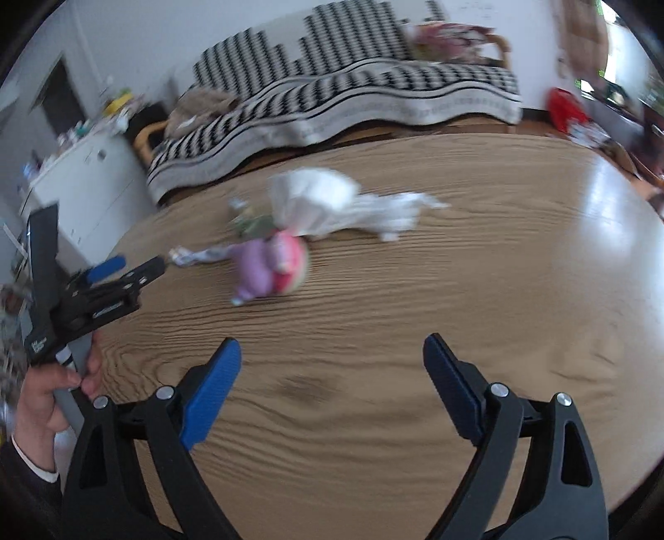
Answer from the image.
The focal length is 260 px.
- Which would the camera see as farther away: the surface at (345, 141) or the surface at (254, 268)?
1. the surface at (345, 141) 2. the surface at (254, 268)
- 1. the surface at (345, 141)
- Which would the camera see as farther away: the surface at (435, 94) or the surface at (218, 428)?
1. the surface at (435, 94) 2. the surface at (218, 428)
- 1. the surface at (435, 94)
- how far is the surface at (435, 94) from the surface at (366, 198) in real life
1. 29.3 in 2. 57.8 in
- 1. 29.3 in
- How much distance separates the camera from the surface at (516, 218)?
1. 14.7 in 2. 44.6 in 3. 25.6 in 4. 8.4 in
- 4. 8.4 in
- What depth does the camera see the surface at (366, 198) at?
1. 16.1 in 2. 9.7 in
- 2. 9.7 in
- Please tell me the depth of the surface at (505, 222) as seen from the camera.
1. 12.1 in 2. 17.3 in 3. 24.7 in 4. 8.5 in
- 4. 8.5 in
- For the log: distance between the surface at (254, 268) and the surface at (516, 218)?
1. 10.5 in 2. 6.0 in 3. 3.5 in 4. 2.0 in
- 1. 10.5 in
